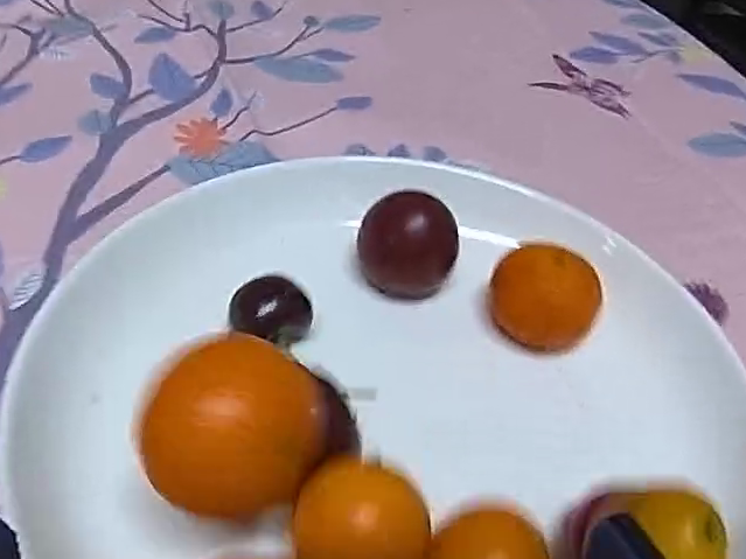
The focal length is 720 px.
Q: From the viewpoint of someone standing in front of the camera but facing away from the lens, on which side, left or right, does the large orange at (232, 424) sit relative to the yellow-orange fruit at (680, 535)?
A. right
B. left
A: B
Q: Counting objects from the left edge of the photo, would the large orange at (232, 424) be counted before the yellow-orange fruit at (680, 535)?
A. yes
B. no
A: A
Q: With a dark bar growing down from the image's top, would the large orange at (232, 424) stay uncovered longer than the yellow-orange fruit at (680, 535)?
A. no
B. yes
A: A
